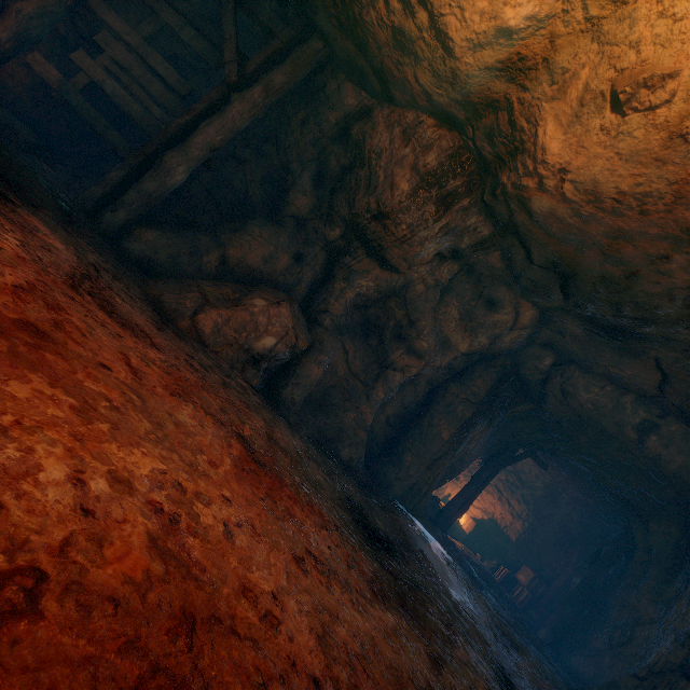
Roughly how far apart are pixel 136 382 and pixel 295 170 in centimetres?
592

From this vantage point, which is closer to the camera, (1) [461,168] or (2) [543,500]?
(1) [461,168]

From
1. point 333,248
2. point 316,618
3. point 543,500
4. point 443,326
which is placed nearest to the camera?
point 316,618

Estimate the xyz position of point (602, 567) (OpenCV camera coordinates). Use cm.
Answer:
(799, 692, 1073)

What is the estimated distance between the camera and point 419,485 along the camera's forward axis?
860cm

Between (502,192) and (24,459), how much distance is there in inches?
223

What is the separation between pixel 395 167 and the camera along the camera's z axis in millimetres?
5641

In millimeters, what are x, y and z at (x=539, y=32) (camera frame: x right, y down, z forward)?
(1953, -3133, 3463)

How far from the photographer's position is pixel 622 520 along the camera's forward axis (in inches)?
447

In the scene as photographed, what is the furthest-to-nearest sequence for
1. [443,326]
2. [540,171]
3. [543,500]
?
[543,500]
[443,326]
[540,171]

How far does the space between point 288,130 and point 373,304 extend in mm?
3705

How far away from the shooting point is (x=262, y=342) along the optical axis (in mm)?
4867

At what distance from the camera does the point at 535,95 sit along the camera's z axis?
12.8ft

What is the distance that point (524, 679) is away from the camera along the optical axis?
166 inches

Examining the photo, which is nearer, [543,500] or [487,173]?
[487,173]

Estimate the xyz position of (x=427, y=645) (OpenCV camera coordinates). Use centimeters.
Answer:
(57, 207, 238)

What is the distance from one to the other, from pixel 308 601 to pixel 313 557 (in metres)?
0.43

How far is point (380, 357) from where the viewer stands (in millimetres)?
7629

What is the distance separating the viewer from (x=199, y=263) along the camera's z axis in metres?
5.54

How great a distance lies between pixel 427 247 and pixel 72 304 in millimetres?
5253

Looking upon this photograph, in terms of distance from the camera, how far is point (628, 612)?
28.1ft

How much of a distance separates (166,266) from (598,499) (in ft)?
46.7

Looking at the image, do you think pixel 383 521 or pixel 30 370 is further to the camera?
pixel 383 521
